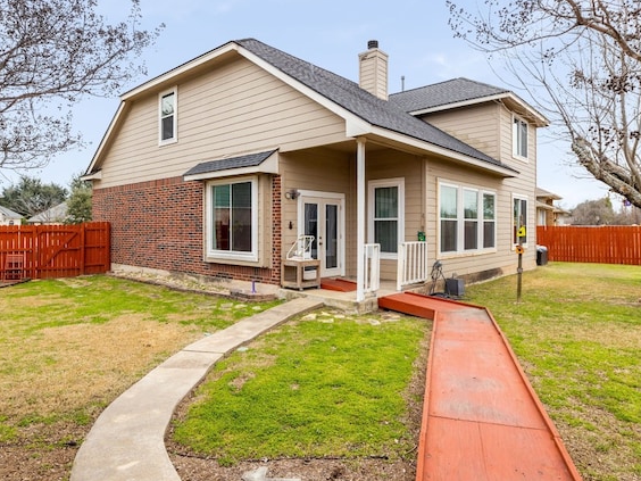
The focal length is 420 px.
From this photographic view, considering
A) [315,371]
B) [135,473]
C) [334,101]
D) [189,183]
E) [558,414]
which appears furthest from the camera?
[189,183]

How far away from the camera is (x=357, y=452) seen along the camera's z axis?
2976mm

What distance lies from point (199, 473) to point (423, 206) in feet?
24.0

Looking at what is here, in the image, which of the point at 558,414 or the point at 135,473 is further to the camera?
the point at 558,414

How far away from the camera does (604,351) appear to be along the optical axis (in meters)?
5.34

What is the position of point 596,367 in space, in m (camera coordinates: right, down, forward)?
(3.12, 1.44, 4.77)

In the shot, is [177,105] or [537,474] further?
[177,105]

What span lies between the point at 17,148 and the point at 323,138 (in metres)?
4.70

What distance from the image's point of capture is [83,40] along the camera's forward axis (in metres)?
4.43

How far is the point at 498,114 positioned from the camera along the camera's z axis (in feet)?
38.3

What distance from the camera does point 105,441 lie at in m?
3.05

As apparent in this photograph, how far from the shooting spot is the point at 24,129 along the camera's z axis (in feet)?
14.6

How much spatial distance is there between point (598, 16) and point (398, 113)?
22.6 feet

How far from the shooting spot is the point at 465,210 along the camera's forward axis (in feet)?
35.0

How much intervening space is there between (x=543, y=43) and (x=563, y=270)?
11704 millimetres

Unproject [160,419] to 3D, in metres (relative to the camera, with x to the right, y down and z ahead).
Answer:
(-1.29, 1.44, 3.42)

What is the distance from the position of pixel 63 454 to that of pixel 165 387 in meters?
1.17

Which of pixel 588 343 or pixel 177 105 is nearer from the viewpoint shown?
pixel 588 343

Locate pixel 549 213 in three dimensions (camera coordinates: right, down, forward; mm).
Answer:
(13867, -1666, 25219)

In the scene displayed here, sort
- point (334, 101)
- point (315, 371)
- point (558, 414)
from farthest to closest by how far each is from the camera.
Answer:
point (334, 101) → point (315, 371) → point (558, 414)

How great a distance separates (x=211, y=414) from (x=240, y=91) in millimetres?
7672

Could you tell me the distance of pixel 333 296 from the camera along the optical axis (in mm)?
7849

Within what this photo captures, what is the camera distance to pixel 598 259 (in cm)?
1839
